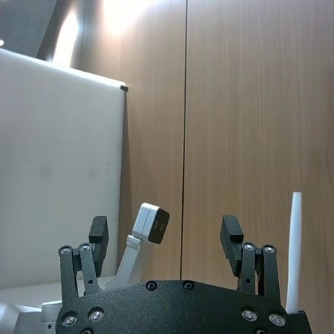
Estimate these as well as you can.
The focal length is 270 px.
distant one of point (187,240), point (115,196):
point (115,196)
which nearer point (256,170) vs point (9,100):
point (256,170)
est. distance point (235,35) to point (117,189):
650 mm
